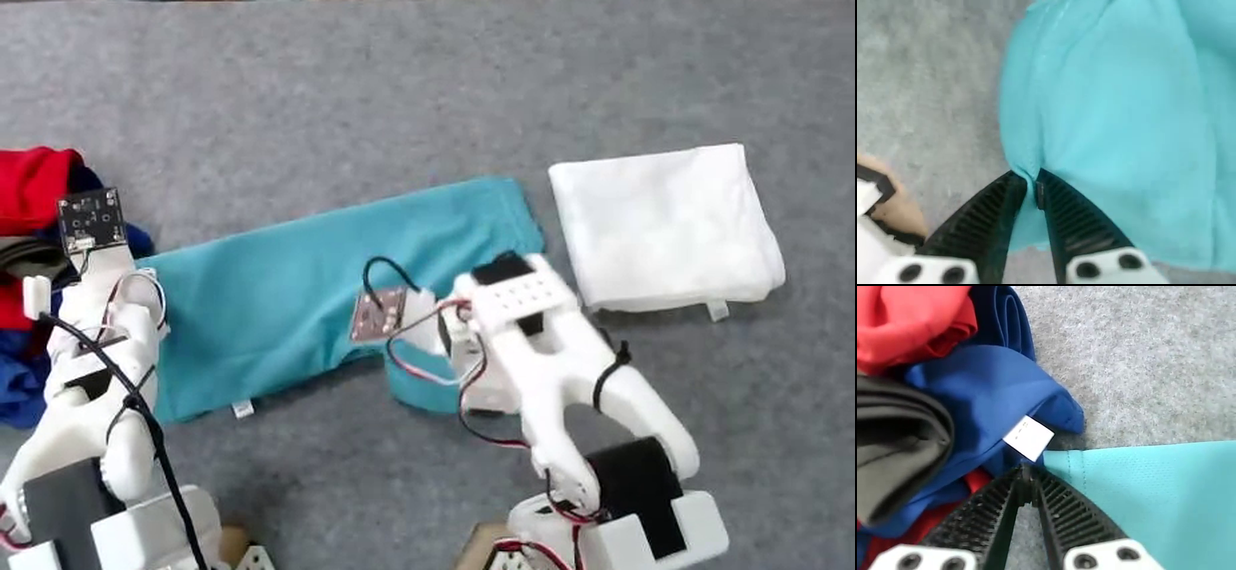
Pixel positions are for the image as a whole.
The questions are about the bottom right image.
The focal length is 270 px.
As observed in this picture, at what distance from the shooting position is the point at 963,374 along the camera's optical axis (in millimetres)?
117

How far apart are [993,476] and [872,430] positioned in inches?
2.21

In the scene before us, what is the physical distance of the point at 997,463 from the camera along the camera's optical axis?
121 millimetres

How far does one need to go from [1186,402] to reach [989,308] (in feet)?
0.382

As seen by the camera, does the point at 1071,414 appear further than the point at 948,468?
Yes

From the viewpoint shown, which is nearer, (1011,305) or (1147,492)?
(1147,492)

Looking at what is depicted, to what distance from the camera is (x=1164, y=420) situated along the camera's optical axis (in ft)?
0.479

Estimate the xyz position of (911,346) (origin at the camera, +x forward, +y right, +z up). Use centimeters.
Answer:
(7.9, -3.8, 2.3)

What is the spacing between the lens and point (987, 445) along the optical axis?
4.28 inches

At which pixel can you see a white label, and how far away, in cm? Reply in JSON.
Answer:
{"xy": [1027, 438], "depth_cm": 10.8}

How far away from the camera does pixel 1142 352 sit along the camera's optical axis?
164mm

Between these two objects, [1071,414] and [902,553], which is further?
[1071,414]

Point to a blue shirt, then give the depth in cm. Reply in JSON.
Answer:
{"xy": [993, 392], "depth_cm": 11.4}

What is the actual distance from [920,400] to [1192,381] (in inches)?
5.55

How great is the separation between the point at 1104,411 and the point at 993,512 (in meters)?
0.087

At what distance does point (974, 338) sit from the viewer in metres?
0.143

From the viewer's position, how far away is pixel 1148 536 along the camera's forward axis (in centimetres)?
12.1

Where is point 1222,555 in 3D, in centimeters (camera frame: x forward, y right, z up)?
(11.5, 7.8, -5.6)

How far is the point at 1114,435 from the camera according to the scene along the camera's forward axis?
14.6 centimetres
